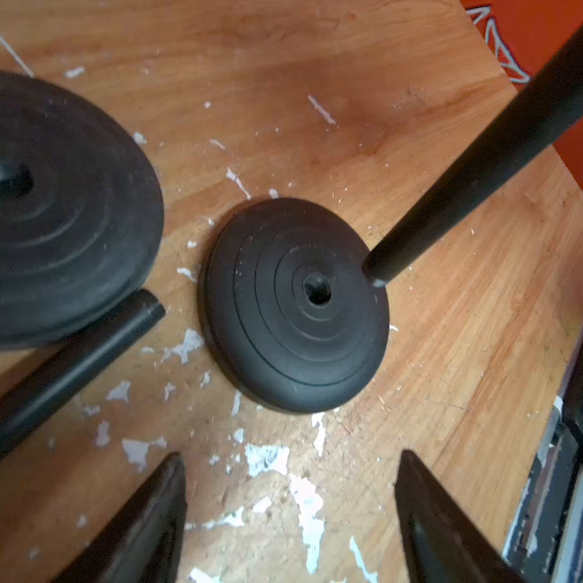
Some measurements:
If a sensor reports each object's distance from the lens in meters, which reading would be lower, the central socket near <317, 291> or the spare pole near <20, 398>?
the spare pole
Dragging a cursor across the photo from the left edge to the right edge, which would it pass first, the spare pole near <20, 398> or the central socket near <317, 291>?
the spare pole
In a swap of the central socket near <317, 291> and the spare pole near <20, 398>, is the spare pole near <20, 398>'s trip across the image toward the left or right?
right
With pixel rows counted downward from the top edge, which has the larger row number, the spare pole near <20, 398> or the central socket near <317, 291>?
the spare pole
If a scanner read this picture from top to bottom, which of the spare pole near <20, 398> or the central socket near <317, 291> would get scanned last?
the spare pole
